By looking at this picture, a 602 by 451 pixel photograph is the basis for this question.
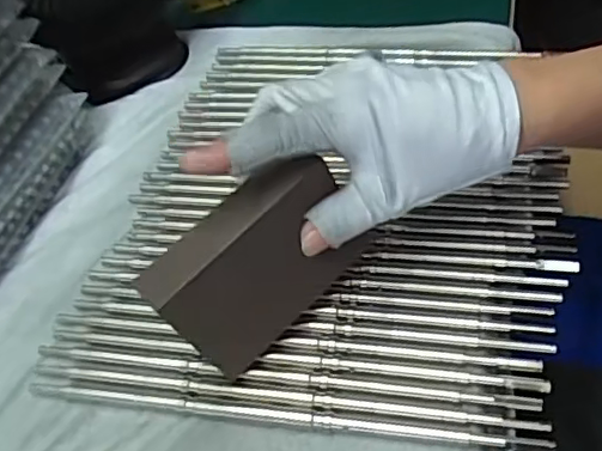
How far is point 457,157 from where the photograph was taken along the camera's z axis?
0.30m

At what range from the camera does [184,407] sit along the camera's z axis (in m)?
0.35

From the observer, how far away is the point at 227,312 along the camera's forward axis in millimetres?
316

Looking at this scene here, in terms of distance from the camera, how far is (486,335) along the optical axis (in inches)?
12.94

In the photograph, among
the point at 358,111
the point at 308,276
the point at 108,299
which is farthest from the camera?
the point at 108,299

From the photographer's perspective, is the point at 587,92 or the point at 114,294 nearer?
the point at 587,92

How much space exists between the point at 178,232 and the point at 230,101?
11.8 cm

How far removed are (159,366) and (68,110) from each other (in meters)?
0.19

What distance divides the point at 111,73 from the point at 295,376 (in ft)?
0.96

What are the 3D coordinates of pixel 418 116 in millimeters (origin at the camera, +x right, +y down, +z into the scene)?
(52, -48, 294)

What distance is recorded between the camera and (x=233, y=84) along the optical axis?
0.51 metres

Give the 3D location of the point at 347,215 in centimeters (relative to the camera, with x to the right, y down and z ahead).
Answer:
(2.2, -0.4, 31.2)

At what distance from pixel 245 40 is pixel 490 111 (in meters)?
0.28

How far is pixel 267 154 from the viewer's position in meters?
0.29

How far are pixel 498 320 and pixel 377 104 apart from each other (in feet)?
0.41

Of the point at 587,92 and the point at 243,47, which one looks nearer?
the point at 587,92

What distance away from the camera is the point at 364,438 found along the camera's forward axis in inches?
12.44

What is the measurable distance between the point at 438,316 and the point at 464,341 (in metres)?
0.02

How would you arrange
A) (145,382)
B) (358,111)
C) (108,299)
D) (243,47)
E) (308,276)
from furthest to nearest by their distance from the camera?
(243,47)
(108,299)
(145,382)
(308,276)
(358,111)

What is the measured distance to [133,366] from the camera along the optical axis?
1.225ft

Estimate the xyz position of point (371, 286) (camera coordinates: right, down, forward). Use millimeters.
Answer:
(39, 33, 364)

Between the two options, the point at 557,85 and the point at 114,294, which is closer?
the point at 557,85

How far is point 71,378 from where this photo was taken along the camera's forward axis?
0.38m
